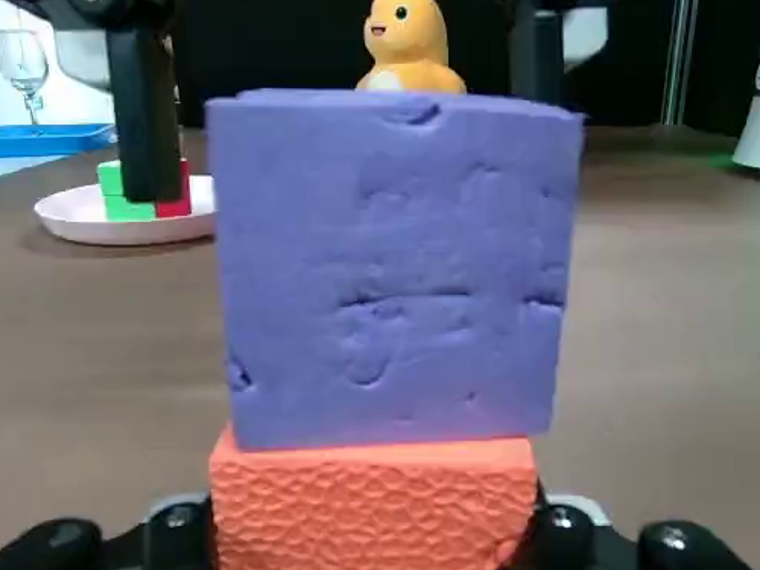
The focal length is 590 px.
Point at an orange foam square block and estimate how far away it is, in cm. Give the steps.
Position in the image: (373, 532)
Opposite edges: (215, 525), (528, 525)
Apparent size = 528 − 215 = 313 px
Actual size ≈ 5.6 cm
Depth = focal length × actual size / apparent size = 590 × 5.6 / 313 = 10.6 cm
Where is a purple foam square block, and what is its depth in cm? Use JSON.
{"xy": [395, 266], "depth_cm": 9.2}
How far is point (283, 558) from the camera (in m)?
0.103
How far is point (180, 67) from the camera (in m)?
1.257
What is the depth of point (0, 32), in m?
1.054
